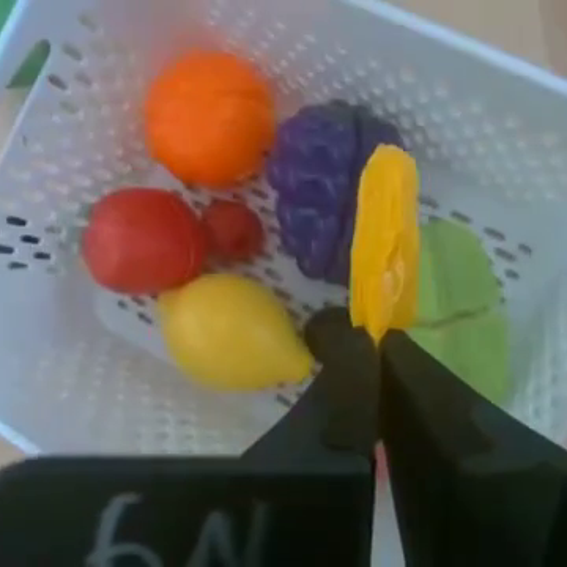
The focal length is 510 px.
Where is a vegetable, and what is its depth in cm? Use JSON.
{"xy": [144, 237], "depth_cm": 18.6}
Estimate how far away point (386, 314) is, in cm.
11.0
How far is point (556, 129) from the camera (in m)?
0.140
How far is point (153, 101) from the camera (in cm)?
18.8
